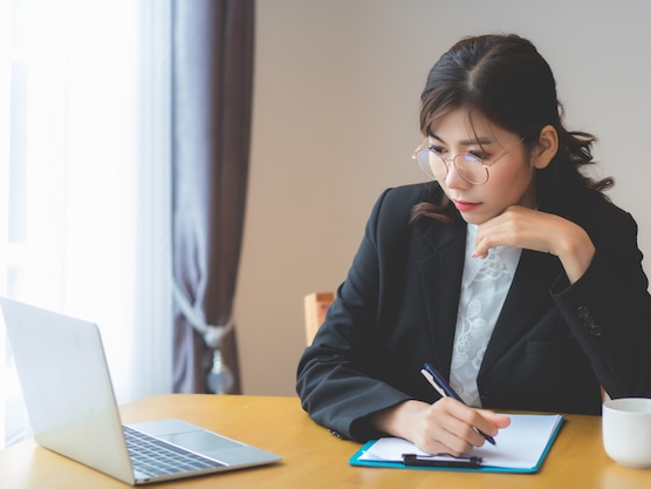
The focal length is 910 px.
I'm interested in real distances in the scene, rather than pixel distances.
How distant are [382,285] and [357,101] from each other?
6.87 ft

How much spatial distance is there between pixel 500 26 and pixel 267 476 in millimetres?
2788

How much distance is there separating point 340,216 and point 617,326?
7.58 ft

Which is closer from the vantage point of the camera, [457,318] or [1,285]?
[457,318]

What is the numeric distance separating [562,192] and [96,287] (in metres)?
1.40

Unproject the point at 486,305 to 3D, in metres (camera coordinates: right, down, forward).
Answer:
(0.30, 0.11, 1.67)

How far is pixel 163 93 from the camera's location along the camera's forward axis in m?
2.92

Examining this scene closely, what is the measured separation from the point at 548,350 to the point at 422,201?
38 centimetres

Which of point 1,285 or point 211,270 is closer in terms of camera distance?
point 1,285

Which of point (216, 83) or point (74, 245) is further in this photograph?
point (216, 83)

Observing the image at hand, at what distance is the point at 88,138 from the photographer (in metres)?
2.50

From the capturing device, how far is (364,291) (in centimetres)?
171

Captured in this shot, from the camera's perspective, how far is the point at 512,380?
1.59m

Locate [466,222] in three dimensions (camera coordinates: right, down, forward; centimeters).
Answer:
(27, -4, 171)

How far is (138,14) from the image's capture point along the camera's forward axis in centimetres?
275

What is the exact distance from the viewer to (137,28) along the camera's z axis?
274 cm

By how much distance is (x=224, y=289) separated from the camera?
3.10m

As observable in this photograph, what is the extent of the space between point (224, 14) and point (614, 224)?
6.03 ft

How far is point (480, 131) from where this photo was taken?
149 cm

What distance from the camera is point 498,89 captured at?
149 centimetres

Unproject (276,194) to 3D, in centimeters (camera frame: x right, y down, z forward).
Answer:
(-19, -20, 358)

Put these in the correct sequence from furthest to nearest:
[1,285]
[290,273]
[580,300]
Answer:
[290,273] > [1,285] > [580,300]

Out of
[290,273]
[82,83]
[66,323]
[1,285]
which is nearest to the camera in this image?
[66,323]
